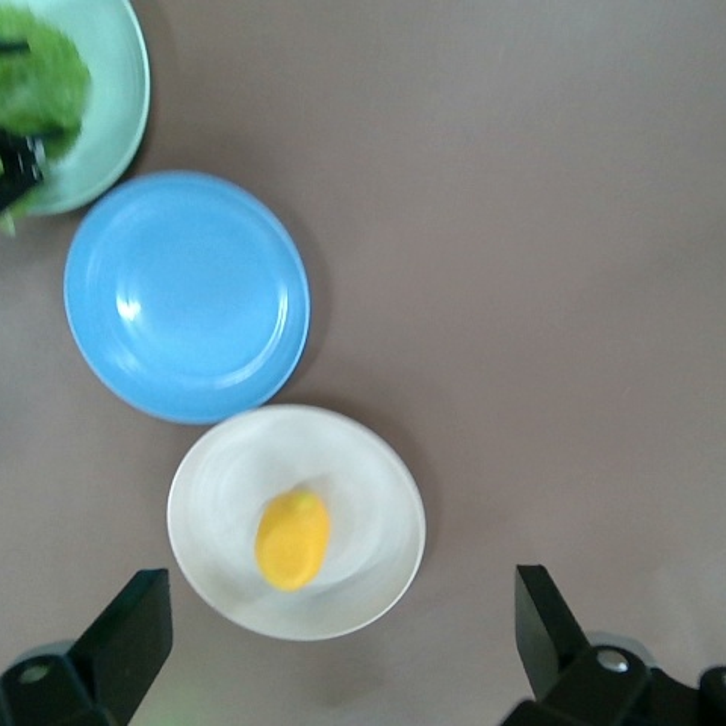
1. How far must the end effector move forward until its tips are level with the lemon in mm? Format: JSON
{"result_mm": 298}
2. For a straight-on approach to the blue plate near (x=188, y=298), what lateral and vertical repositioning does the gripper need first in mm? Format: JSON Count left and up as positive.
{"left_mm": 146, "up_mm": 77}
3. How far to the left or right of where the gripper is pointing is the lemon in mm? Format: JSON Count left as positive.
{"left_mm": 56}
